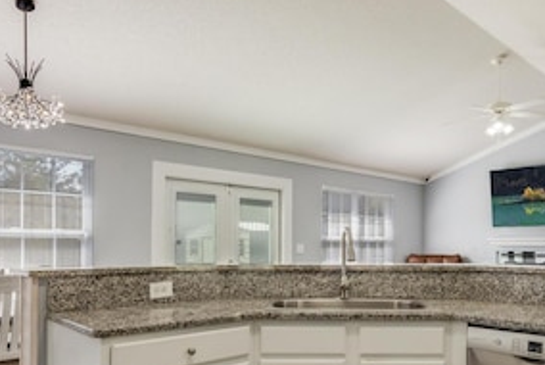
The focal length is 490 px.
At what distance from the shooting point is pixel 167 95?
4.85m

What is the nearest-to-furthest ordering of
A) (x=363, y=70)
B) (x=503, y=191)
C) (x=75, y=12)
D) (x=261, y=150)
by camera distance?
(x=75, y=12) → (x=363, y=70) → (x=261, y=150) → (x=503, y=191)

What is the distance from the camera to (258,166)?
653 cm

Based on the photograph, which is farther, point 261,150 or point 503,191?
point 503,191

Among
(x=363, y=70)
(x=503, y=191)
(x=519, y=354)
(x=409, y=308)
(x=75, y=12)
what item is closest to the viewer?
(x=519, y=354)

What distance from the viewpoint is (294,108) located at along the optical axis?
17.9 feet

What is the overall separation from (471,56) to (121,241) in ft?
12.9

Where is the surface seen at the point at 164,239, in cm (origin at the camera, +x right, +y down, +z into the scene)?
(-116, 66, 549)

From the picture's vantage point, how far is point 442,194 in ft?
28.9

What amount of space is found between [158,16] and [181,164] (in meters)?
2.27

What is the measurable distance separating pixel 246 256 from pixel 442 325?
172 inches

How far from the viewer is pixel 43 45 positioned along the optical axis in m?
3.90

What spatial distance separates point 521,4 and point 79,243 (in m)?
4.31

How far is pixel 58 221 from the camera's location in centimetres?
482

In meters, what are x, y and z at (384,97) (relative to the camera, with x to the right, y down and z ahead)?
(1.26, -0.89, 5.48)

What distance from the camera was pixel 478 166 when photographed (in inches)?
326

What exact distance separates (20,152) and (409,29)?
140 inches

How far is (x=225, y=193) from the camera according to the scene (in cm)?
619

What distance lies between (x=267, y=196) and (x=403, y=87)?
7.58 ft

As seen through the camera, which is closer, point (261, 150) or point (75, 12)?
point (75, 12)

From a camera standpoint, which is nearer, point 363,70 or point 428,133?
point 363,70

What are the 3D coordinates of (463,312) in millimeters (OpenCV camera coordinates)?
(872, 592, 2112)

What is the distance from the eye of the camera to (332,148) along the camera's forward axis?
6.80 m
